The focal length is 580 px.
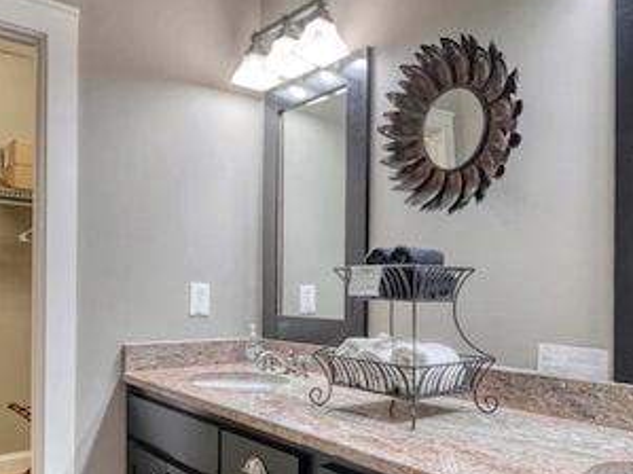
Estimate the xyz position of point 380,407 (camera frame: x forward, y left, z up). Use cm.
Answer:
(141, -16, -43)

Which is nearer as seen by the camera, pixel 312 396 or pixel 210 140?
pixel 312 396

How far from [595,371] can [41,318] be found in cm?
167

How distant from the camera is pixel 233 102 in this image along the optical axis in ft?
8.03

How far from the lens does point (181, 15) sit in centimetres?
237

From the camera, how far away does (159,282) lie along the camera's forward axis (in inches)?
86.8

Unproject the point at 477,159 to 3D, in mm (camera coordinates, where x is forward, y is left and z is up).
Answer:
(1576, -447, 206)

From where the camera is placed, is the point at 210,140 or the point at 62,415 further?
the point at 210,140

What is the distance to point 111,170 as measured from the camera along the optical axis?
7.03ft

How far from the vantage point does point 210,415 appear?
1.54m

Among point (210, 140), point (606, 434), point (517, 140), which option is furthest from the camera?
point (210, 140)

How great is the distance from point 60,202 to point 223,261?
1.98 feet

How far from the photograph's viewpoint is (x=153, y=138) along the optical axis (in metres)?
2.24

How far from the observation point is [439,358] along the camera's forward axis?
131 centimetres

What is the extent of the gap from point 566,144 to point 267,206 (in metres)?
1.31

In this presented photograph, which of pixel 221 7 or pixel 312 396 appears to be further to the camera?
pixel 221 7

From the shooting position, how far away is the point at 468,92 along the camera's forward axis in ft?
5.36

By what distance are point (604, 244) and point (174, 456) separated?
1.32 m

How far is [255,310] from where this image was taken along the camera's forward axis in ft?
7.91

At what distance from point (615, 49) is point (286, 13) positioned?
141 centimetres

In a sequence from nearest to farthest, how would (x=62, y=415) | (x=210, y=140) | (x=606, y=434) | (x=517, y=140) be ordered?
(x=606, y=434)
(x=517, y=140)
(x=62, y=415)
(x=210, y=140)

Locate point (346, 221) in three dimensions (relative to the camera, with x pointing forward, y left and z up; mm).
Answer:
(2046, -115, 48)

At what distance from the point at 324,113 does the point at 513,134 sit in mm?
884
